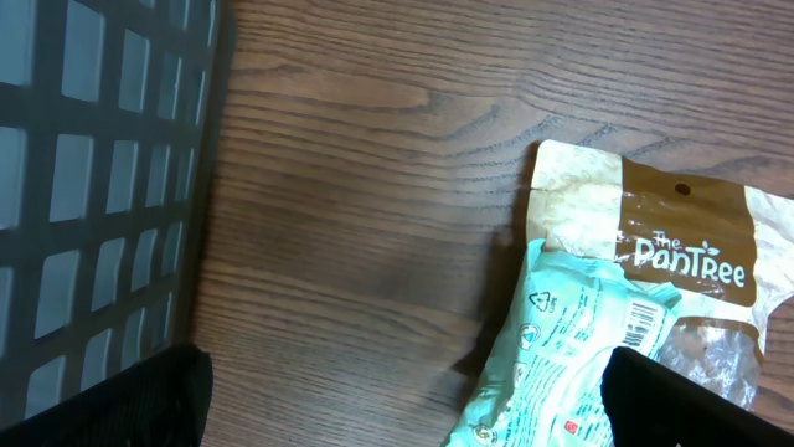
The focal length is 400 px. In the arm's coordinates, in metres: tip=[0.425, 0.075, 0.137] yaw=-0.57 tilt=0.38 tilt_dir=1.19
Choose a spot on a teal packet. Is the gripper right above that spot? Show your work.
Teal packet: at (583, 312)
Going straight down, the gripper lands at: (414, 261)
Error right in the image ≈ 0.078 m
Error up in the image ≈ -0.012 m
Image right, in the arm's axes = (cos(yaw), sin(yaw)) = (cos(-0.57), sin(-0.57)) = (0.842, -0.540)
Image up, in the arm's axes = (-sin(yaw), cos(yaw)) = (0.540, 0.842)
Move = error right * image right + error up * image up = 0.078 * (0.842, -0.540) + (-0.012) * (0.540, 0.842) = (0.059, -0.052) m
Target = tip + move = (0.425, 0.075) + (0.059, -0.052) = (0.484, 0.023) m
Distance to move = sqrt(0.059^2 + (-0.052)^2) = 0.079 m
Lined up (within 0.02 m)? 0.079 >= 0.02, so no
